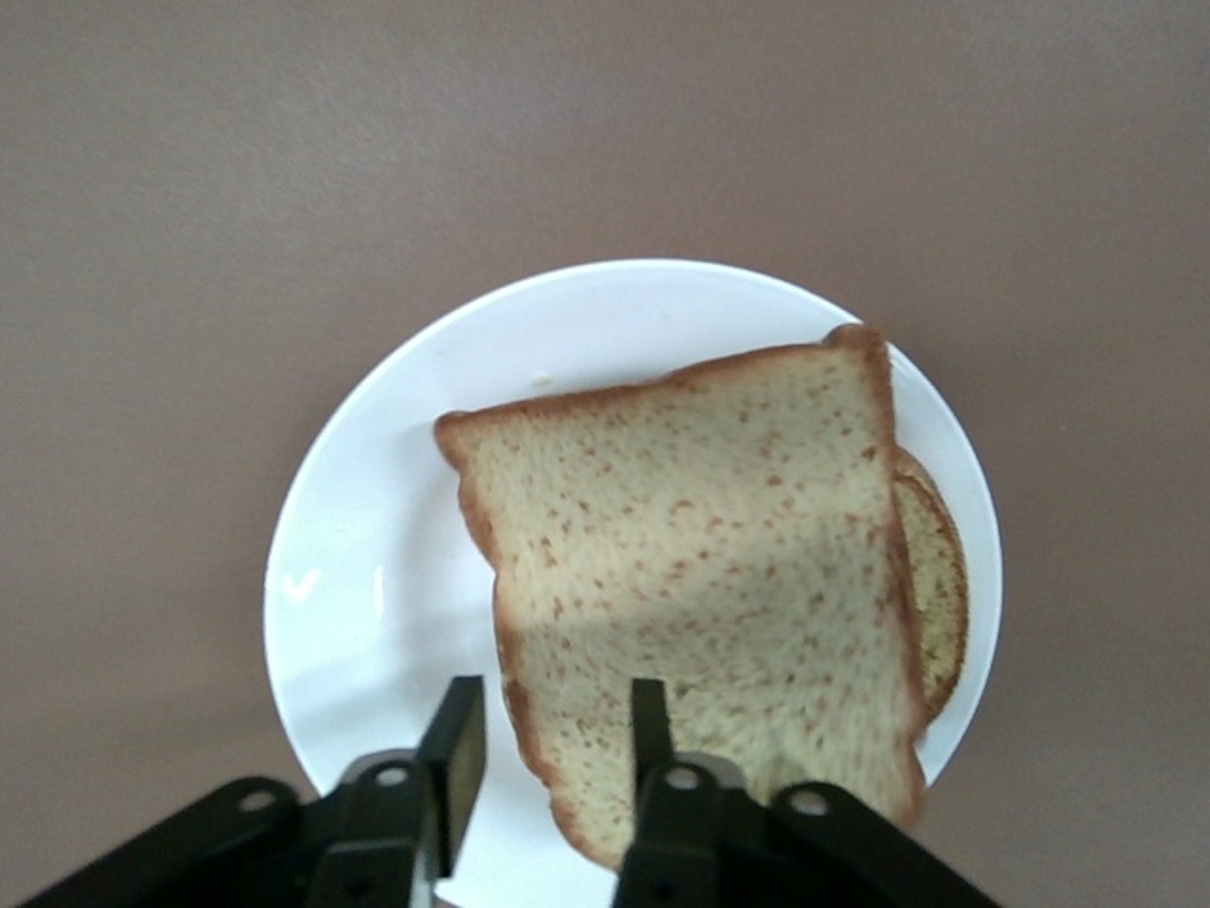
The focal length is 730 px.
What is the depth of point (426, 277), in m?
0.226
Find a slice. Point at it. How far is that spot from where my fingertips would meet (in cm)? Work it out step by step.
Where the fingertips would meet: pixel (561, 723), depth ≈ 16.4 cm
Slice: pixel (691, 528), depth ≈ 18.8 cm
Ahead = object depth - fingertip depth = 18.8 - 16.4 = 2.4 cm
Right of the fingertips ≈ 3.2 cm
Down from the fingertips ≈ -4.1 cm
Straight-line distance = √(ahead² + right² + down²) = √(2.4² + 3.2² + (-4.1)²) = 5.7 cm
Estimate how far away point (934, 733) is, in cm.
23.7
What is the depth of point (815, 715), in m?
0.190
